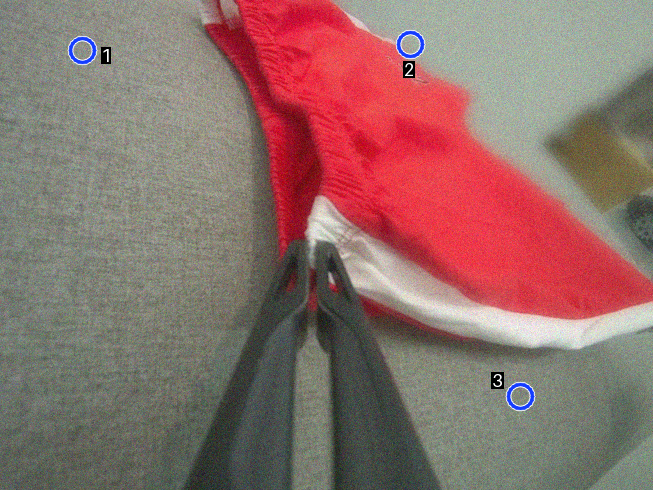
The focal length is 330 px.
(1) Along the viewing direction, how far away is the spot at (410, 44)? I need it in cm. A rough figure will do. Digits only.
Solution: 74
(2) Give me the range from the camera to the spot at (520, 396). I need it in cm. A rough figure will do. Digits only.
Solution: 19
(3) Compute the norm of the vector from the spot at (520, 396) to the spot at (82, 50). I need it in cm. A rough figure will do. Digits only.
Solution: 27
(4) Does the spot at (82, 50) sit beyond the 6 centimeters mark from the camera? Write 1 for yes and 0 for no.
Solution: 1
